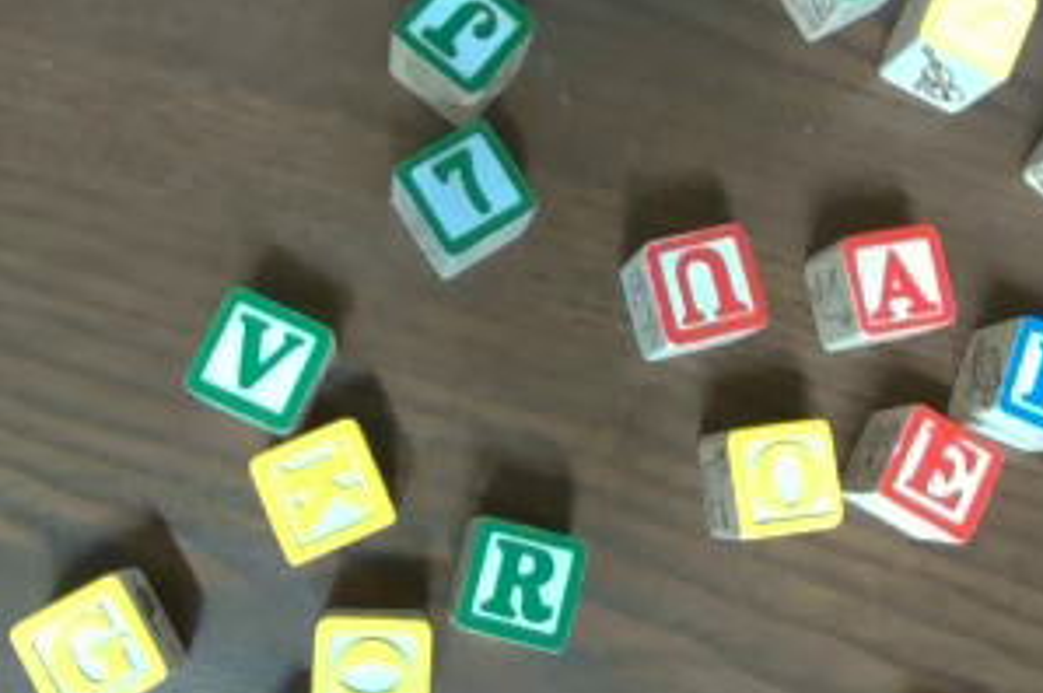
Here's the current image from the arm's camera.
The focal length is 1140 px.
[INFO] width of the yellow block located at (316, 477) in scene: 3.1 centimeters
[INFO] point-to-point distance the yellow block located at (316, 477)–the yellow-edged block located at (99, 649): 6.8 centimeters
